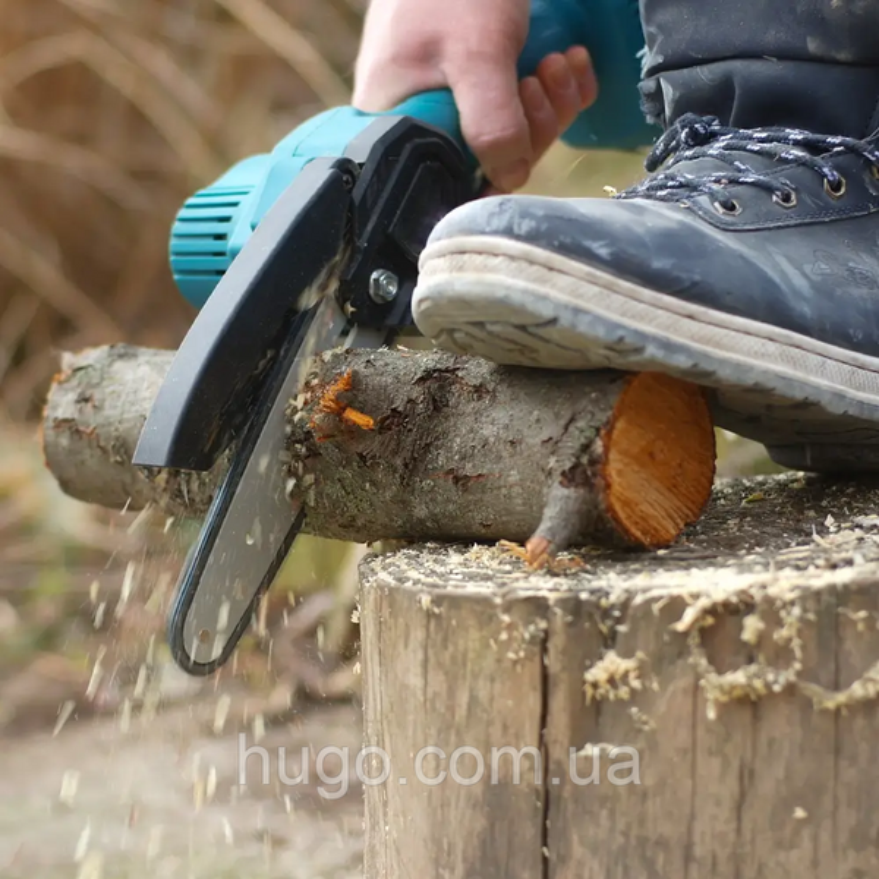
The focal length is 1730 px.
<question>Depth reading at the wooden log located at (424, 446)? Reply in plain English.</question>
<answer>Seen from the camera, the wooden log located at (424, 446) lies at a depth of 0.725 metres.</answer>
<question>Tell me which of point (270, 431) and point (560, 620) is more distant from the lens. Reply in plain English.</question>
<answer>From the camera's viewpoint, the farther of point (270, 431) and point (560, 620) is point (270, 431).</answer>
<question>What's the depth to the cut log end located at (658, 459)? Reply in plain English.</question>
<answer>The distance from the camera to the cut log end located at (658, 459) is 0.669 metres.</answer>
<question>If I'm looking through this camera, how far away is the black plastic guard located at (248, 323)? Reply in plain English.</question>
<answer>The z-distance from the camera to the black plastic guard located at (248, 323) is 0.724 metres.</answer>
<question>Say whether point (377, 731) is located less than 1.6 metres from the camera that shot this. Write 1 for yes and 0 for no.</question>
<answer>1</answer>
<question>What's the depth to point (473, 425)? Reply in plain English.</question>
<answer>The camera sees point (473, 425) at a depth of 0.708 metres.</answer>
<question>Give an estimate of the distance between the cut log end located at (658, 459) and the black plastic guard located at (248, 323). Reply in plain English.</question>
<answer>The real-world distance between the cut log end located at (658, 459) and the black plastic guard located at (248, 323) is approximately 0.182 metres.</answer>
